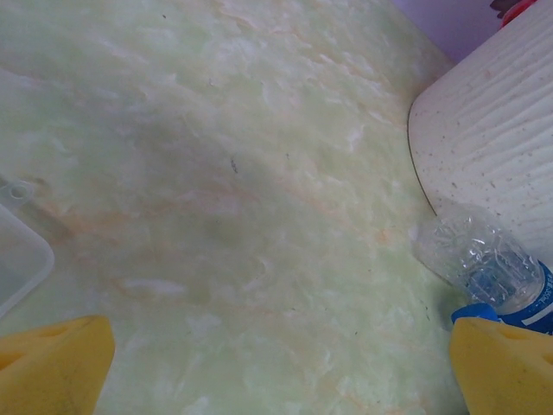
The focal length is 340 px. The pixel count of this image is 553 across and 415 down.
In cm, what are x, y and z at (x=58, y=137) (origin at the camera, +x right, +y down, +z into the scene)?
(-10.9, -3.5, 16.7)

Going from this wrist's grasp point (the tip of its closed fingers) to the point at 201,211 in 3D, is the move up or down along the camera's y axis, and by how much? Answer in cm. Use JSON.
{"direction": "up", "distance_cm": 2.7}

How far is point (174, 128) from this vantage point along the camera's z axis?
0.666 feet

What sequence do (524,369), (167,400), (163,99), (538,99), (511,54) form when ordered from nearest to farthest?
(524,369) → (167,400) → (163,99) → (538,99) → (511,54)

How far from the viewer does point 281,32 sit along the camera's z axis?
0.944 ft

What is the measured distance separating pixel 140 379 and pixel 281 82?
0.219 meters

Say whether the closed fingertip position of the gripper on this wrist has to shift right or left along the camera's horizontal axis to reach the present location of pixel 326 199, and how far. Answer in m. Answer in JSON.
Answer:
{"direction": "right", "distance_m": 0.035}

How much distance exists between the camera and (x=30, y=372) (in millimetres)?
68

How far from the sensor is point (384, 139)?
31.4 centimetres

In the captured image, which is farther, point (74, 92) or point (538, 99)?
point (538, 99)

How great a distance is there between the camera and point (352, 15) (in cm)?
36.3

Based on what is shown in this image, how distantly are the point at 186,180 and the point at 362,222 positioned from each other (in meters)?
0.138

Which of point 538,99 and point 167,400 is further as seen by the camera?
point 538,99

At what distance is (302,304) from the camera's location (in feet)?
0.686

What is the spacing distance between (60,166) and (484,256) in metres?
0.302

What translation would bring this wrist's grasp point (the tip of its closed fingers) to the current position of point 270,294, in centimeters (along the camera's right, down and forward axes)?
(-0.4, 2.2, 10.5)

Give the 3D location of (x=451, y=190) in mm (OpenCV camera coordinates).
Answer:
(153, -15, 296)

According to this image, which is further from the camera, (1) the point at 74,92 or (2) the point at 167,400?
(1) the point at 74,92

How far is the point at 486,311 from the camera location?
0.802ft

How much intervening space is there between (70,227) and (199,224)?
6.3 cm

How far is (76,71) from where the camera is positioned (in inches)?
7.22

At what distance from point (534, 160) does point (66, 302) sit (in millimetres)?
302

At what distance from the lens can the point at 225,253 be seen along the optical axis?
19.3cm

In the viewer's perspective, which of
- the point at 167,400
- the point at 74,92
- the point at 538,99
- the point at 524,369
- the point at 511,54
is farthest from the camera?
the point at 511,54

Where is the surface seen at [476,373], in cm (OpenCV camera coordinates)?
(4.8, 4.0, 8.0)

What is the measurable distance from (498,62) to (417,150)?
92 millimetres

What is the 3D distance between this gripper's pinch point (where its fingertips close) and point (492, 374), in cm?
5.2
